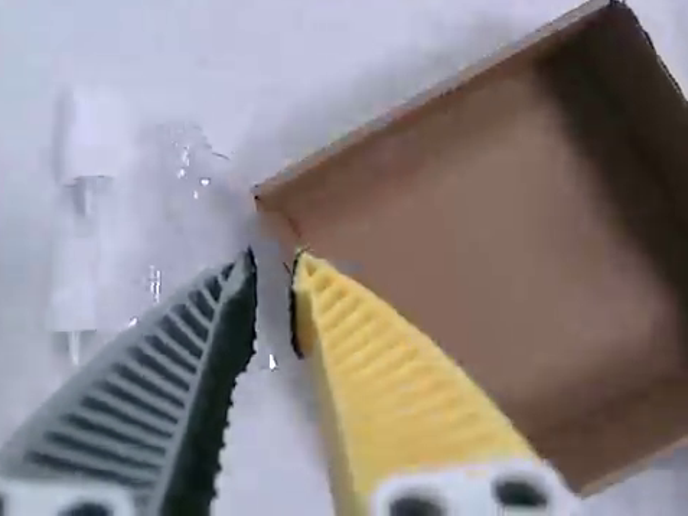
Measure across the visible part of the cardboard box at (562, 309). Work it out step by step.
Actual size ≈ 15.2 cm
Opposite edges: (437, 88), (647, 459)
Size in pixels = √((647 − 437)² + (459 − 88)²) = 426 px
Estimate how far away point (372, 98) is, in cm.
29.8
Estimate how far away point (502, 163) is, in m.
0.289
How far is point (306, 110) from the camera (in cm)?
30.1
